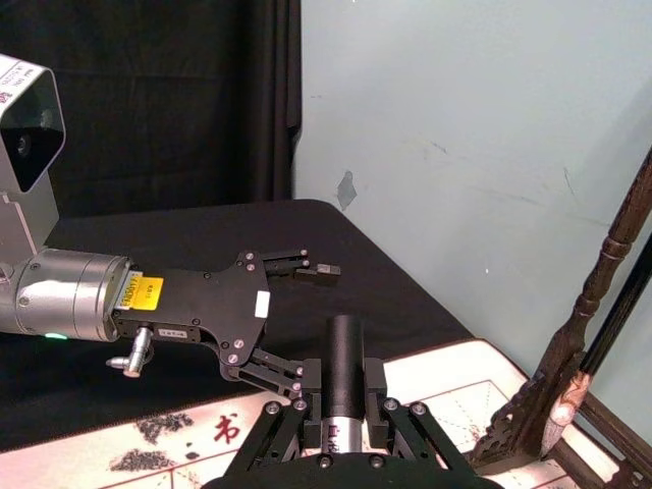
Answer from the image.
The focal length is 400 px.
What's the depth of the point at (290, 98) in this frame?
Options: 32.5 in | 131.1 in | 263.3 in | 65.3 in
32.5 in
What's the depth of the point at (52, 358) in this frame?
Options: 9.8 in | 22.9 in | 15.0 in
15.0 in
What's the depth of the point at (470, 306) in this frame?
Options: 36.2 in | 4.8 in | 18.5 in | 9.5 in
18.5 in
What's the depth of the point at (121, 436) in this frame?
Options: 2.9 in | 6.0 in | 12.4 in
12.4 in
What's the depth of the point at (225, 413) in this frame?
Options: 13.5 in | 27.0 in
13.5 in
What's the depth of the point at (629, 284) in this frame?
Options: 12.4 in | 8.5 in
8.5 in
